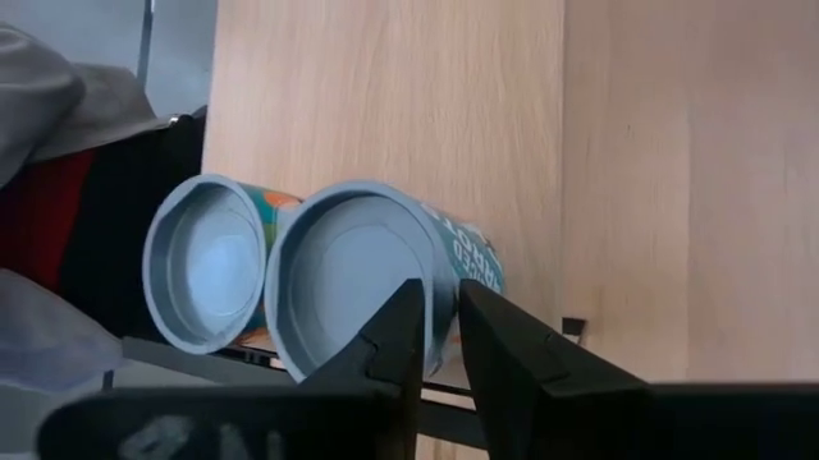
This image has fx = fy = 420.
[request] How far is the grey-topped can near <346, 276> laterally from where the fingertips are in centimetres?
[reply] left by 2.8
[request] How much approach distance remains between the fingertips and the grey-topped can near <346, 276> in centimetres? Just the number.
[reply] 0.7
[request] Up or down from the gripper's aim in the wrist cam: how far to the grey-topped can near <346, 276> in centimetres?
[reply] up by 0.4
